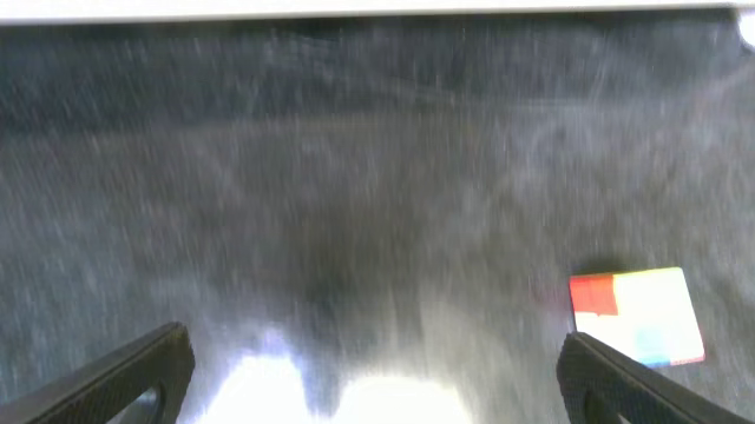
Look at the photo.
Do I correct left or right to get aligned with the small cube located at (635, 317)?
right
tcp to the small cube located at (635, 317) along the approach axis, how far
12.1 centimetres
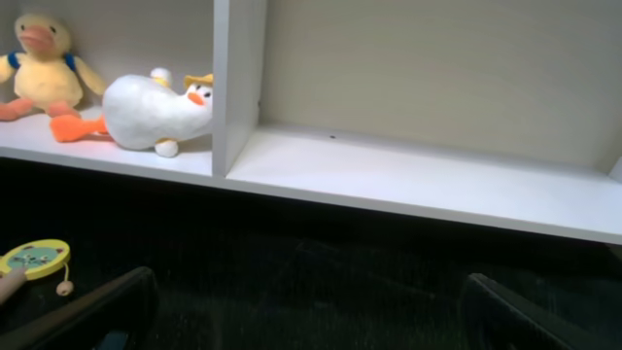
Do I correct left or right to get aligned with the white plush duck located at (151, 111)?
left
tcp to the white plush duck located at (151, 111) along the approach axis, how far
22.9 centimetres
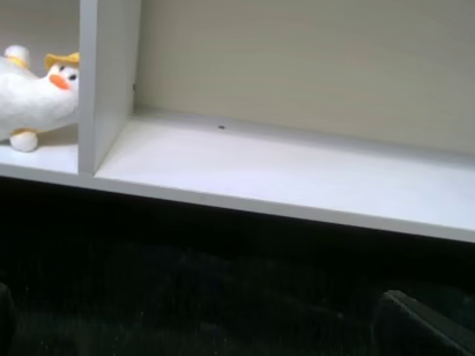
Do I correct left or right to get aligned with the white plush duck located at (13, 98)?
left
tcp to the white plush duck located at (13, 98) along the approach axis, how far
22.9 centimetres
